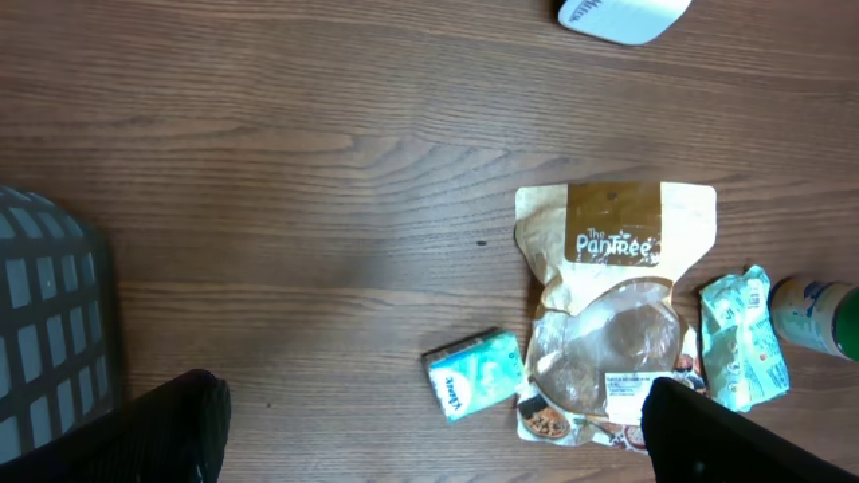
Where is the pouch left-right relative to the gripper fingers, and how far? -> right by 0.149 m
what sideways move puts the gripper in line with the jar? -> right by 0.342 m
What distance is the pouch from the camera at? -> about 0.350 m
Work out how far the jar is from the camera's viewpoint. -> about 0.382 m
